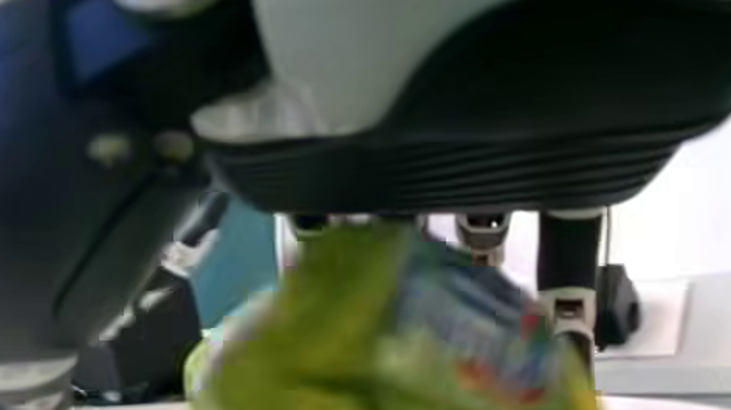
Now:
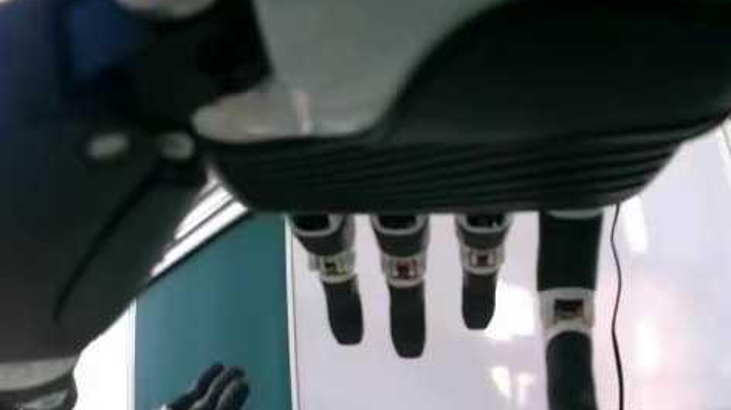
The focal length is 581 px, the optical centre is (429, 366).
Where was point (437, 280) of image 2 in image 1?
hidden
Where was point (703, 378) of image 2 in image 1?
[693, 241]
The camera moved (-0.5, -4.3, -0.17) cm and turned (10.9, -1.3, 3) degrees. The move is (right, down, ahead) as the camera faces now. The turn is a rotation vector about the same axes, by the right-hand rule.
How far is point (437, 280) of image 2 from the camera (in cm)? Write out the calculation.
In image 1: hidden, so can't triangulate
Estimated depth: about 72.5 cm
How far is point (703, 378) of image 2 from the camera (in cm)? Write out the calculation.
In image 1: (693, 241)
Lens distortion: too large to triangulate
Estimated depth: about 51.3 cm
